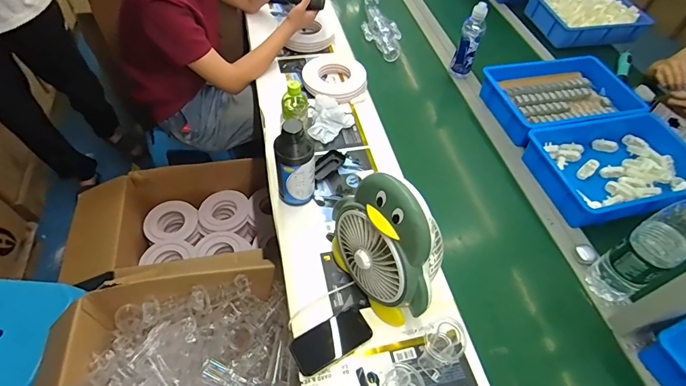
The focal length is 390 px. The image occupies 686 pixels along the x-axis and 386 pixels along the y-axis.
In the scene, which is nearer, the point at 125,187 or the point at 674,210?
the point at 674,210

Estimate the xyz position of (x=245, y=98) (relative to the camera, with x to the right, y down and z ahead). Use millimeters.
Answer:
(-332, -323, 1323)

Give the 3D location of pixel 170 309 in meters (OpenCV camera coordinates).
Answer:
(-0.431, 0.292, 0.970)

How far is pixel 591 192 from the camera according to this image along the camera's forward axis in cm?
103.1

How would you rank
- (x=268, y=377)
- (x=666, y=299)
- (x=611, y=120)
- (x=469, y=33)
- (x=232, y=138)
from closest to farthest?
(x=666, y=299), (x=268, y=377), (x=611, y=120), (x=469, y=33), (x=232, y=138)

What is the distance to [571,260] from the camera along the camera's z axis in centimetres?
90.9

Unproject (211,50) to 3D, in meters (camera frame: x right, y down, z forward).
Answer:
(-0.378, -0.408, 1.111)

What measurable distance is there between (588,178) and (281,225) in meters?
0.832

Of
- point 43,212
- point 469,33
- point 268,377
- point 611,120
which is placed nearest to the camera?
point 268,377

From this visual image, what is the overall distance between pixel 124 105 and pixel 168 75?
838 mm

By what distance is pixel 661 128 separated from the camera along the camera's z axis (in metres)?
1.083

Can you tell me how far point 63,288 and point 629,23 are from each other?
6.946 feet

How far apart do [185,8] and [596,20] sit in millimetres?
1472

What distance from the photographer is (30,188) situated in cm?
172.1

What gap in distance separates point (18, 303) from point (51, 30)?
0.865 m

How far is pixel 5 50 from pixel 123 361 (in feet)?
3.471

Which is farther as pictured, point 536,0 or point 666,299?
point 536,0

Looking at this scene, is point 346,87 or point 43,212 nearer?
point 346,87

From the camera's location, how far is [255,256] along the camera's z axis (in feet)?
3.876

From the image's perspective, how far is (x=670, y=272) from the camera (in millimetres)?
707

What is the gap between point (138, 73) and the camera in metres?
1.203

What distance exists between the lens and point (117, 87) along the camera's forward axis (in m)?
1.831

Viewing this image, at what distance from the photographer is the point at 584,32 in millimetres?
1414
